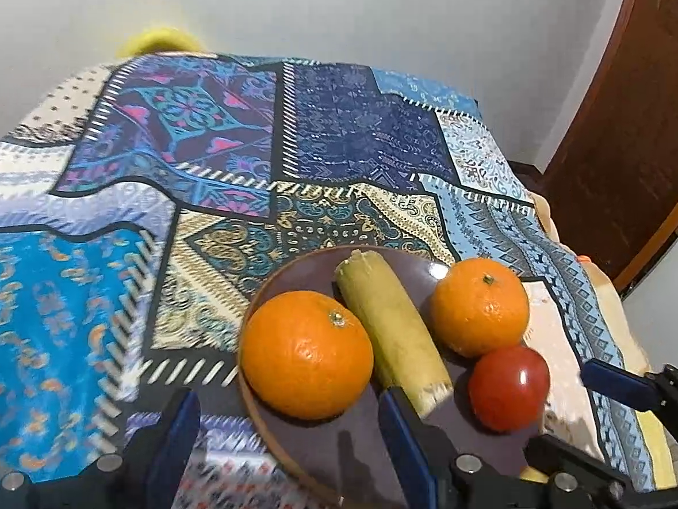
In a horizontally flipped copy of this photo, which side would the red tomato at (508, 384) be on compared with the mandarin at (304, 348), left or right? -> Left.
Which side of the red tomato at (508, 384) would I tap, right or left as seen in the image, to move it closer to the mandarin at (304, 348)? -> Right.
